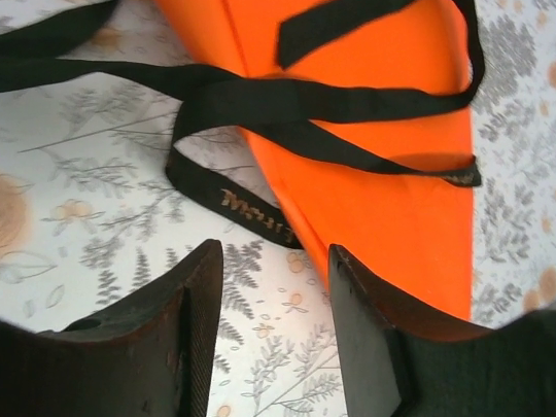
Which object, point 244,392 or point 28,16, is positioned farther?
point 244,392

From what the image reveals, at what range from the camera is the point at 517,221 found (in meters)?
0.430

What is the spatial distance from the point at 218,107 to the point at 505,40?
0.367 meters

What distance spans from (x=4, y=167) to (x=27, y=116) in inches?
1.16

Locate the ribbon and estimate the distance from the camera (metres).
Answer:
(285,106), 0.233 metres

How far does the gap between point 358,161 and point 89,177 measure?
0.548 ft

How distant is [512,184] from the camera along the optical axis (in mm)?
427

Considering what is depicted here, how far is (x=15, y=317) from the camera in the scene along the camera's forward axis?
0.211m

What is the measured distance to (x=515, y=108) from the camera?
1.410ft

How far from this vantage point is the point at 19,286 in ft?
0.694

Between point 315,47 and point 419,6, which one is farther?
point 419,6

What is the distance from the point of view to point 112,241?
0.235 m

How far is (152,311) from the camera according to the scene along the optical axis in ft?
0.273

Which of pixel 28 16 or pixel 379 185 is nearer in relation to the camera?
pixel 28 16

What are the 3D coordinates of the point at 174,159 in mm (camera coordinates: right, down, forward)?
(-64, -31, 248)

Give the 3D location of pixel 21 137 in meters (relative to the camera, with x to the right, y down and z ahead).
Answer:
(-0.138, -0.038, 0.212)

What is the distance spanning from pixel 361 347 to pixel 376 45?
0.249m

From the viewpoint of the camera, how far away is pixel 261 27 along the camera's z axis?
22.1cm
